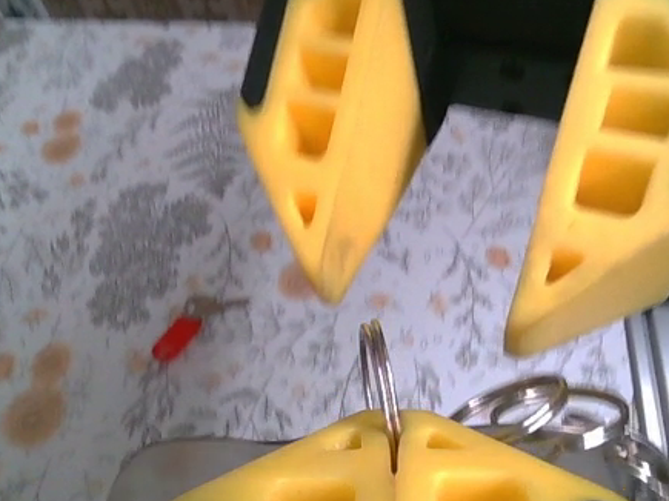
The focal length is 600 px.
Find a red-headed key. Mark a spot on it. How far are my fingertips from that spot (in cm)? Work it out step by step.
Where the fingertips would meet: at (393, 439), depth ≈ 9.4 cm
Red-headed key: at (200, 308), depth ≈ 48.4 cm
Ahead = object depth - fingertip depth = 48.4 - 9.4 = 39.0 cm
Right of the fingertips ≈ -14.9 cm
Down from the fingertips ≈ 3.6 cm
Distance = √(ahead² + right² + down²) = √(39.0² + (-14.9)² + 3.6²) = 41.9 cm
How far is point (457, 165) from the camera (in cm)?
56.3
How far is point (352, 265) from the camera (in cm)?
12.1
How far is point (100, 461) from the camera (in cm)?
41.4
